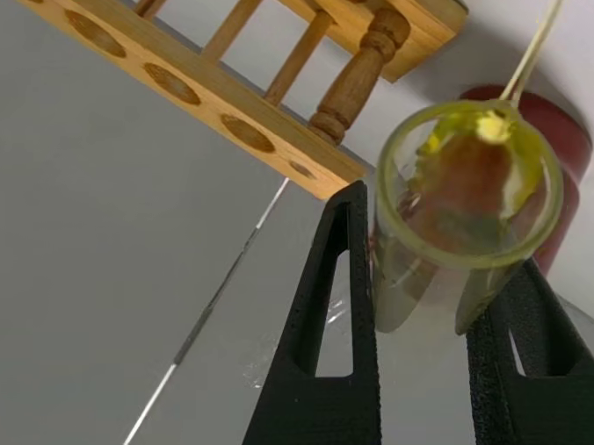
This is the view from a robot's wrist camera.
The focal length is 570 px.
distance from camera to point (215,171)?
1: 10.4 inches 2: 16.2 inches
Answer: 2
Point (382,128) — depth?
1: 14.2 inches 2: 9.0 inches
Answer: 1
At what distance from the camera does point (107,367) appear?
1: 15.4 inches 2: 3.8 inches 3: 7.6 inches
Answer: 1
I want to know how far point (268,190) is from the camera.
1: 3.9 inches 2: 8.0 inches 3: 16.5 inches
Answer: 3
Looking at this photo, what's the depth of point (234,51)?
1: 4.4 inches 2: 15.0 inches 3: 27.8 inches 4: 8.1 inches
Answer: 2
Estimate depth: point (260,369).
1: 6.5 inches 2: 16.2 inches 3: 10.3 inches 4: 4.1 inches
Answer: 2
